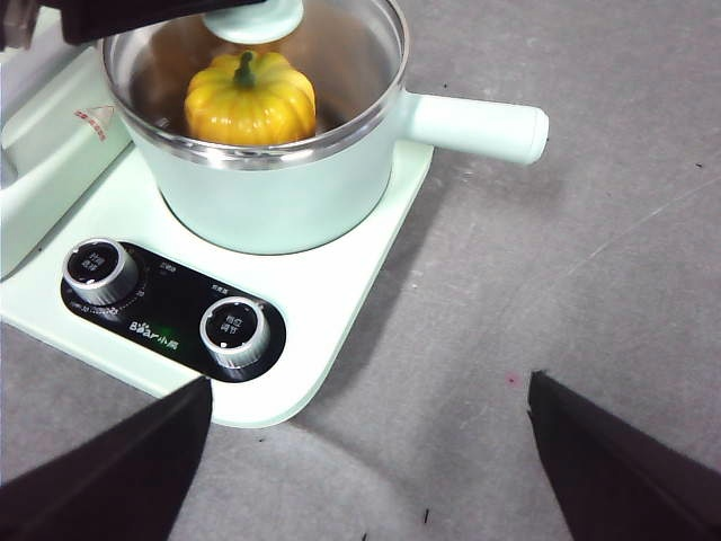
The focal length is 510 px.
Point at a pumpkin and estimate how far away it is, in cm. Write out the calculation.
Pixel: (249, 99)
Opposite edges: (186, 98), (314, 98)
Apparent size = 314 - 186 = 128 px
True size ≈ 7.7 cm
Distance = focal length · true size / apparent size = 510 · 7.7 / 128 = 30.7 cm
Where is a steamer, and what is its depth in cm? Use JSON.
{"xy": [283, 192], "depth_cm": 25.7}
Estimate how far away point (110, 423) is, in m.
0.31
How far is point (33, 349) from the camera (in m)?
0.33
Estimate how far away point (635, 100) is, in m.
0.47
